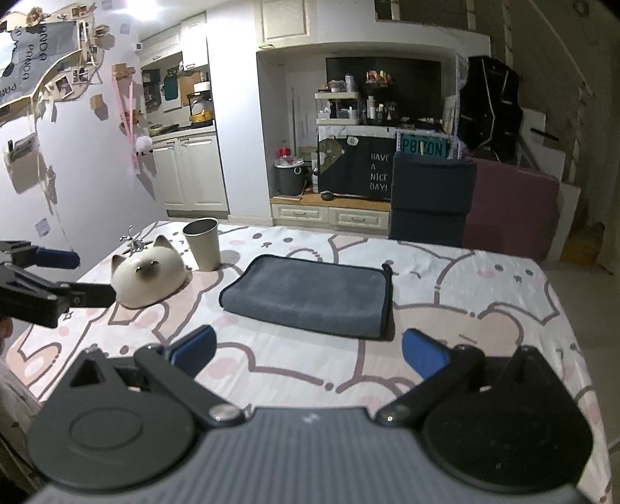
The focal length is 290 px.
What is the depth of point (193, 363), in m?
0.106
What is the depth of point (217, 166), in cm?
239.1
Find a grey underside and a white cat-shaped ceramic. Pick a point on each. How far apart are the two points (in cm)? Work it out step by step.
Grey underside: pixel (293, 293), depth ≈ 54.1 cm
White cat-shaped ceramic: pixel (145, 277), depth ≈ 51.4 cm
Difference in the image plane ≈ 30.3 cm
Depth difference = 54.1 - 51.4 = 2.7 cm
Distance = √(difference in the image plane² + depth difference²) = √(30.3² + 2.7²) = 30.4 cm
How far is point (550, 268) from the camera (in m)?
1.760
